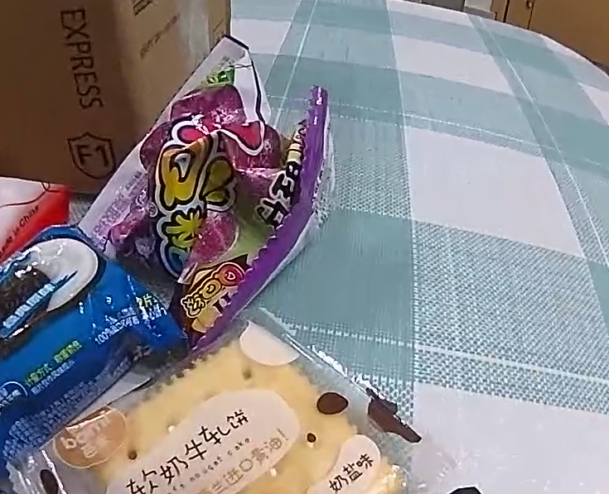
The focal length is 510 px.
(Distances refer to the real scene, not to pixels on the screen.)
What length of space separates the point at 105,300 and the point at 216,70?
0.09 metres

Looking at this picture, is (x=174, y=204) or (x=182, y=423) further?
(x=174, y=204)

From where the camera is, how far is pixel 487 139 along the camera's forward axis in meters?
0.26

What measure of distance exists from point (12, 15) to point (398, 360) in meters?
0.16

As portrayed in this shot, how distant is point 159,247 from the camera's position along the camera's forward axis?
0.464 ft

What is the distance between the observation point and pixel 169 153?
0.13m

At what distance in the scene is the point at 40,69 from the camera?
148mm

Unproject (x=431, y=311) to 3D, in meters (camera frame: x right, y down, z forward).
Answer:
(0.042, 0.020, 0.164)

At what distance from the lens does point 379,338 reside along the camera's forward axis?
0.505ft

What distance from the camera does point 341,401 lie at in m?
0.12

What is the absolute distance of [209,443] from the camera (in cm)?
10.4

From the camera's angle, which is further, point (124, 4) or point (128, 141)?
point (128, 141)

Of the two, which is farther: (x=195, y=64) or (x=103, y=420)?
(x=195, y=64)

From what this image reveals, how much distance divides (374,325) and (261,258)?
0.04m

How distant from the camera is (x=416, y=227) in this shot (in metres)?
0.20

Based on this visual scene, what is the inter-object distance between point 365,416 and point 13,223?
13.1cm

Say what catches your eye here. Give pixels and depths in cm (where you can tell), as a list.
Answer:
- purple candy bag (222, 194): 14.4 cm
- clear-wrapped cracker cake (229, 492)
- blue Oreo pack (31, 335): 11.2 cm

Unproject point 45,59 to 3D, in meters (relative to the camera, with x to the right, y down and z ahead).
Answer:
(-0.081, -0.067, 0.145)
